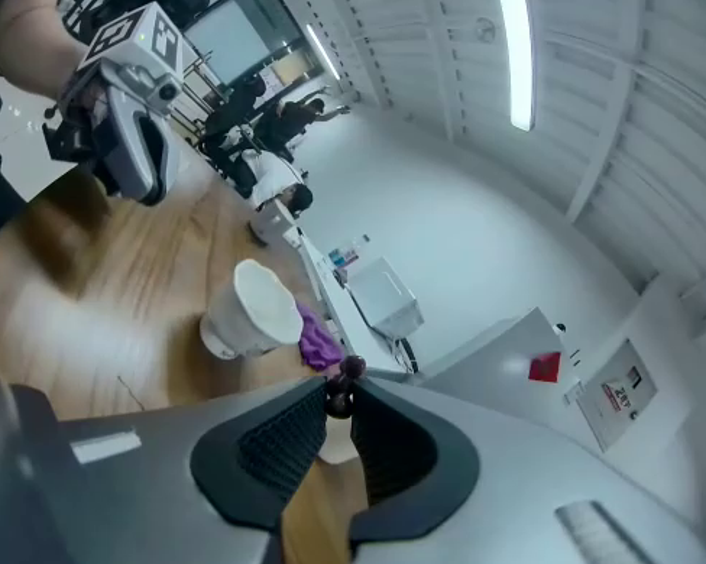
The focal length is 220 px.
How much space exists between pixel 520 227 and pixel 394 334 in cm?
150.2

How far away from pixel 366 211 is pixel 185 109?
2.631m

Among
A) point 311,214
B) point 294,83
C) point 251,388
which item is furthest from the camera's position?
point 294,83

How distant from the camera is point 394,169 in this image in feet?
7.916

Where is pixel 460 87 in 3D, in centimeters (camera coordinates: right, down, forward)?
(113.6, -200.2, 167.9)

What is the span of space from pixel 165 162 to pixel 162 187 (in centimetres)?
3.4

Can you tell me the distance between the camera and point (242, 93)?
131.9 centimetres

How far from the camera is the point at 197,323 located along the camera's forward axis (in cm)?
21.7

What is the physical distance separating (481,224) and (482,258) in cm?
33.9

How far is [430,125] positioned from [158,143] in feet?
11.134

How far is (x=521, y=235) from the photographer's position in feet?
5.190

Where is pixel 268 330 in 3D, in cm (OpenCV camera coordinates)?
(-7.7, 4.5, 18.9)

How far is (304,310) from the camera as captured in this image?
0.422m

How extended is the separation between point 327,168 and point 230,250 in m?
2.989

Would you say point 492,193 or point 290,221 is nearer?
point 290,221

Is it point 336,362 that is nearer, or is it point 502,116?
point 336,362

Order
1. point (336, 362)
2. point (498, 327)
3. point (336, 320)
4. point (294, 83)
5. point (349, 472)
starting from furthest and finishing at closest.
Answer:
point (294, 83) > point (498, 327) > point (336, 320) > point (336, 362) > point (349, 472)

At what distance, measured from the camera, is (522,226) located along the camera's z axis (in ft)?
5.261

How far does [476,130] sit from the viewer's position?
193.3 centimetres

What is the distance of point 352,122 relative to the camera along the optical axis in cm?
326.2

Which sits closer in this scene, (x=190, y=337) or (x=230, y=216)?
(x=190, y=337)

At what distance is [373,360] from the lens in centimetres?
73.6

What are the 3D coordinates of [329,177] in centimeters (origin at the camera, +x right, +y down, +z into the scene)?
(-32.1, -144.5, 281.6)
